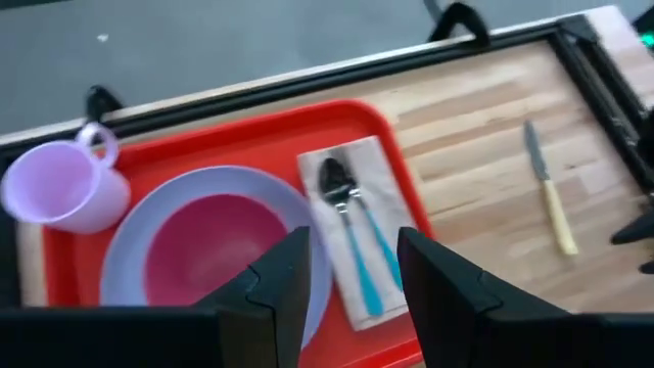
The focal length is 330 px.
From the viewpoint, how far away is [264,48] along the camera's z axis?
1563 mm

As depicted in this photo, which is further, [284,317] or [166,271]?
[166,271]

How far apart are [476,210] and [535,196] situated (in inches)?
4.06

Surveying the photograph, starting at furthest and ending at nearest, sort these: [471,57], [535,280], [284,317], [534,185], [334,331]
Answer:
[471,57], [534,185], [535,280], [334,331], [284,317]

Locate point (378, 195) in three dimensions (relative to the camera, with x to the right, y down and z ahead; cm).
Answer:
(6.8, 1.2, 45.5)

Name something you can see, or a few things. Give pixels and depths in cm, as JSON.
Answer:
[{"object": "yellow-handled knife", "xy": [548, 189], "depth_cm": 50.0}, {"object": "lavender mug", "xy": [61, 186], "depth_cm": 38.9}, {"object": "teal-handled spoon", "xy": [333, 180], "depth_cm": 44.4}]

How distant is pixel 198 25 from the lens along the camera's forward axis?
1560 millimetres

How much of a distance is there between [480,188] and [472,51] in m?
0.242

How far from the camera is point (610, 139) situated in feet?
1.801

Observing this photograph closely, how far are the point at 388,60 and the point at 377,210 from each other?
0.245 meters

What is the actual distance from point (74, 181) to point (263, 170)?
0.227 metres

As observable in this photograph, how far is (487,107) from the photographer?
0.537 meters

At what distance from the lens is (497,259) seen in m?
0.458

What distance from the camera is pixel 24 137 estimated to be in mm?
419

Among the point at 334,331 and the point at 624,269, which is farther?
the point at 624,269

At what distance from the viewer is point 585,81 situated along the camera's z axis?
22.28 inches

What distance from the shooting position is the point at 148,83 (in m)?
1.435

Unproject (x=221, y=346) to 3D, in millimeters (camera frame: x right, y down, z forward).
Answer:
(-13, 19, 39)
